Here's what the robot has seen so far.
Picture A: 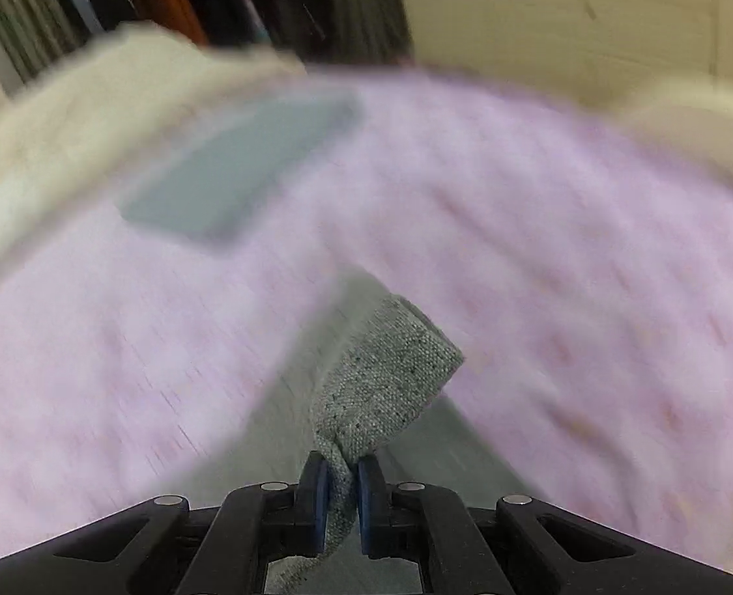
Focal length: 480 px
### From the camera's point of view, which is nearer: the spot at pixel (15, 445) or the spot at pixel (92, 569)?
The spot at pixel (92, 569)

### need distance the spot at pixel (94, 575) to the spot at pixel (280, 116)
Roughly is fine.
70 centimeters

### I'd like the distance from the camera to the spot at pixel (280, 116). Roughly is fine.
68 centimeters

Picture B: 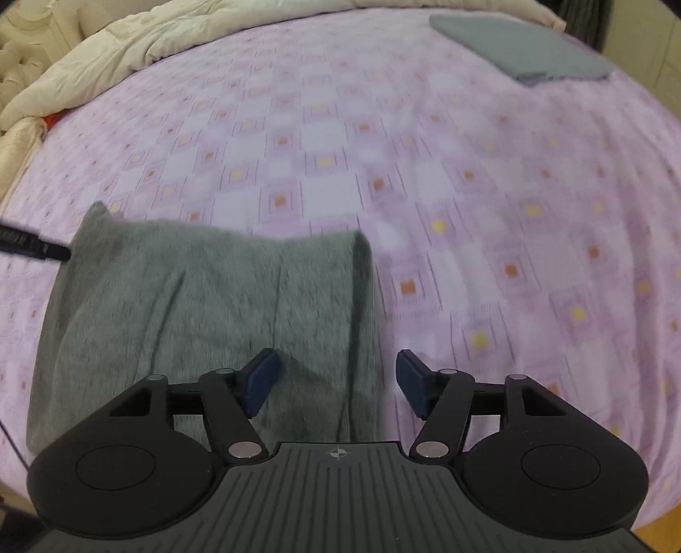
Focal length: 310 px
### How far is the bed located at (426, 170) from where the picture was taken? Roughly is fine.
25 centimeters

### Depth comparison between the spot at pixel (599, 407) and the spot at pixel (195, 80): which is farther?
The spot at pixel (195, 80)

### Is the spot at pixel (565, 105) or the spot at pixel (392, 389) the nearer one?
The spot at pixel (392, 389)

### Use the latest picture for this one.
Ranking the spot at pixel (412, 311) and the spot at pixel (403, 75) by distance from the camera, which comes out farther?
The spot at pixel (403, 75)

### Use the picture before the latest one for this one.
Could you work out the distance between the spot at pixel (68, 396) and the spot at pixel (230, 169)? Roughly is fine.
34 centimeters

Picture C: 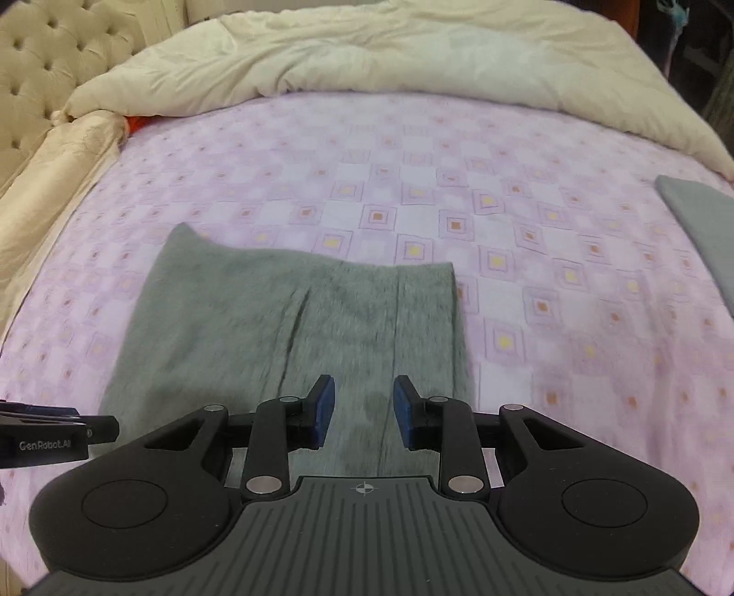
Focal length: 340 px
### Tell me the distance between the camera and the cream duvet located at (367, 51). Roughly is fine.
59 centimeters

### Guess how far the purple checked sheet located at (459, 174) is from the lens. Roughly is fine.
40 centimeters

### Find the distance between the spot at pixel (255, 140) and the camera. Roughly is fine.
51 centimeters

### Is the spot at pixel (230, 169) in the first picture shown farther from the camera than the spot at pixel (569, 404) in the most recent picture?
Yes

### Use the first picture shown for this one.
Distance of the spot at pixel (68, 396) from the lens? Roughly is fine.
39 centimeters

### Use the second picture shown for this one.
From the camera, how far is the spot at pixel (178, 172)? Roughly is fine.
31 centimeters

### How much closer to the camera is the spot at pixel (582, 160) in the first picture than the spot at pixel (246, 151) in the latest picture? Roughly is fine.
7 centimeters

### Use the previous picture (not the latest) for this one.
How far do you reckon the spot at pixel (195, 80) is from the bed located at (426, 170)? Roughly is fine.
47 centimeters

